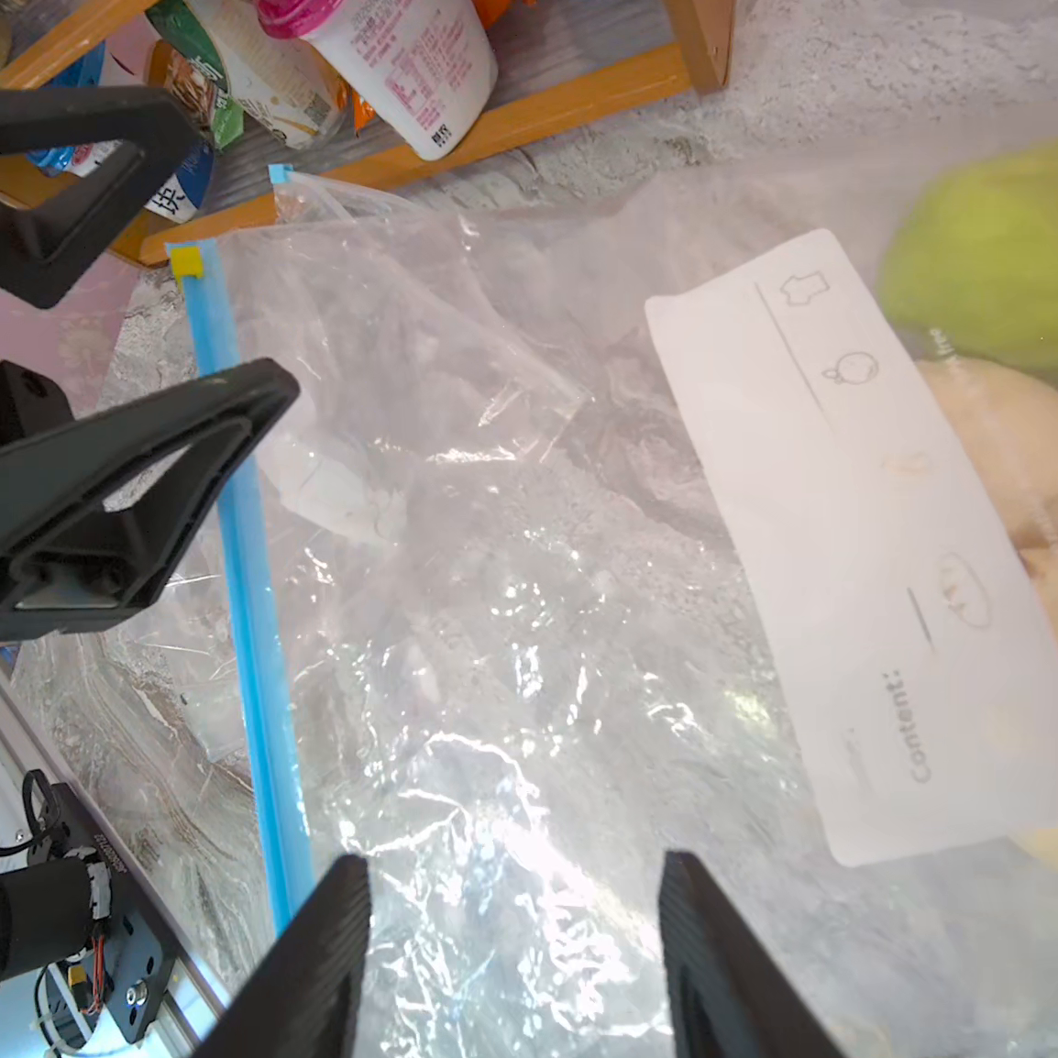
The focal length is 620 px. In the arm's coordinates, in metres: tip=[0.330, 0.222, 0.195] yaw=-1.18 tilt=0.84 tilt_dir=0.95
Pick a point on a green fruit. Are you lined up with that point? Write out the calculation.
Green fruit: pixel (1024, 258)
Spot straight below the gripper: (742, 768)
Error right in the image ≈ 0.098 m
Error up in the image ≈ 0.141 m
Image right, in the arm's axes = (cos(yaw), sin(yaw)) = (cos(-1.18), sin(-1.18)) = (0.381, -0.925)
Image up, in the arm's axes = (-sin(yaw), cos(yaw)) = (0.925, 0.381)
Move = error right × image right + error up × image up = 0.098 × (0.381, -0.925) + 0.141 × (0.925, 0.381) = (0.168, -0.037) m
Goal = tip + move = (0.330, 0.222) + (0.168, -0.037) = (0.498, 0.185) m
Distance to move = √(0.168² + (-0.037)²) = 0.172 m
Lined up (within 0.02 m)? 0.172 ≥ 0.02, so no
